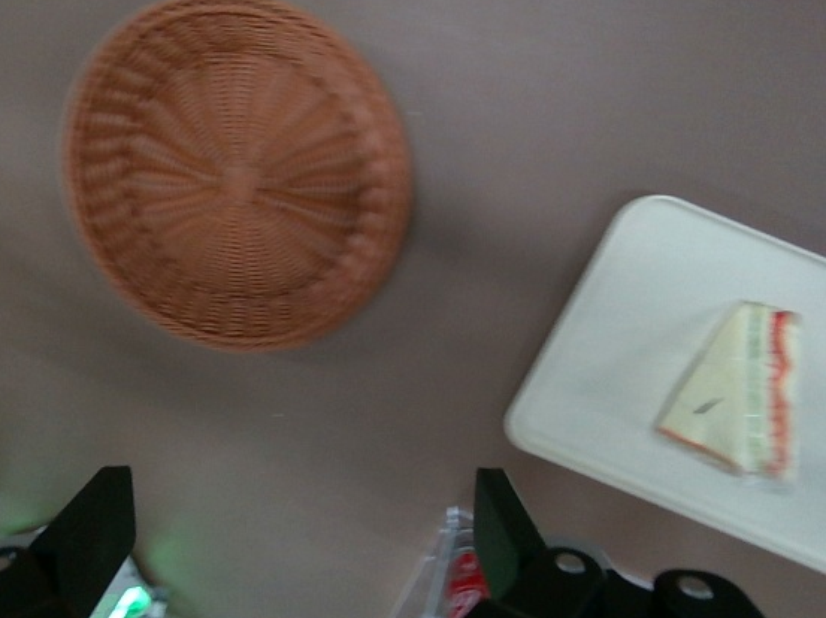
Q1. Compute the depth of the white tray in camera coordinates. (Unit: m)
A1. 0.493

